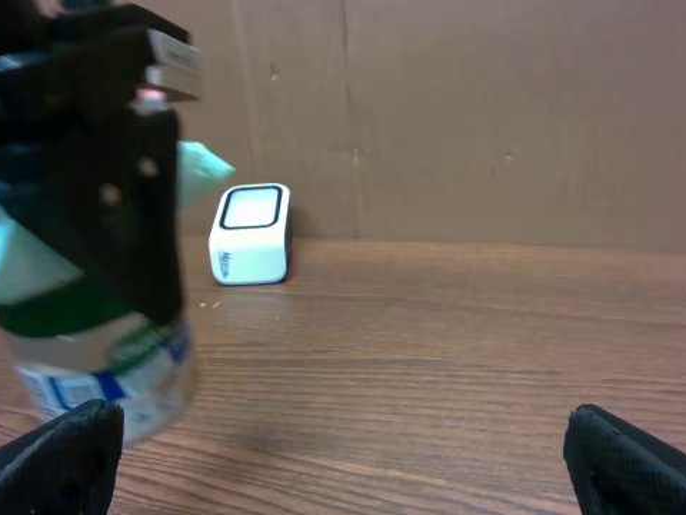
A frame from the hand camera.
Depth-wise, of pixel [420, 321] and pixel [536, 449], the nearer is pixel [536, 449].
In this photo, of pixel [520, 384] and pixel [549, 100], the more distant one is pixel [549, 100].
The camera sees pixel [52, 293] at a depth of 6 in.
